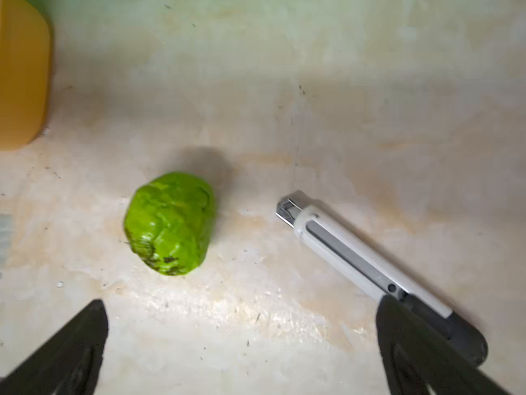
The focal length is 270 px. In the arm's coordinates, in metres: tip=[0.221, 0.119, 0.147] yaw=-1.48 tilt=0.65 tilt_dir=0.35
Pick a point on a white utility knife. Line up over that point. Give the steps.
White utility knife: pixel (362, 260)
Where the gripper would land: (268, 256)
Offset right in the image: about 0.070 m
Offset up in the image: about 0.001 m
Image right, in the arm's axes = (cos(yaw), sin(yaw)) = (cos(-1.48), sin(-1.48)) = (0.091, -0.996)
Image up, in the arm's axes = (-sin(yaw), cos(yaw)) = (0.996, 0.091)
Move = offset right * image right + offset up * image up = 0.070 * (0.091, -0.996) + 0.001 * (0.996, 0.091) = (0.007, -0.070) m
Target = tip + move = (0.221, 0.119) + (0.007, -0.070) = (0.228, 0.049) m
Distance to move = sqrt(0.007^2 + (-0.070)^2) = 0.070 m
Already lined up (within 0.02 m)? 0.070 >= 0.02, so no
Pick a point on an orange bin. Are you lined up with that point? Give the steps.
Orange bin: pixel (12, 48)
Where the gripper would land: (268, 256)
Offset right in the image: about -0.214 m
Offset up in the image: about 0.161 m
Image right, in the arm's axes = (cos(yaw), sin(yaw)) = (cos(-1.48), sin(-1.48)) = (0.091, -0.996)
Image up, in the arm's axes = (-sin(yaw), cos(yaw)) = (0.996, 0.091)
Move = offset right * image right + offset up * image up = -0.214 * (0.091, -0.996) + 0.161 * (0.996, 0.091) = (0.141, 0.228) m
Target = tip + move = (0.221, 0.119) + (0.141, 0.228) = (0.362, 0.347) m
Distance to move = sqrt(0.141^2 + 0.228^2) = 0.268 m
Lined up (within 0.02 m)? 0.268 >= 0.02, so no
